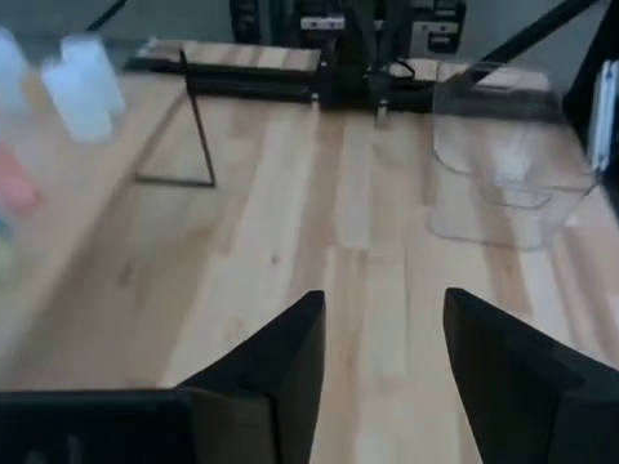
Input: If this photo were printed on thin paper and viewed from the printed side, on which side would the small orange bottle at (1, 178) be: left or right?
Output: left
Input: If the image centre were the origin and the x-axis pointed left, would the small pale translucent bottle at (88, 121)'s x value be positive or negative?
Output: positive
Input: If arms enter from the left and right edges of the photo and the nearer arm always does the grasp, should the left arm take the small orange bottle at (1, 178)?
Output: yes
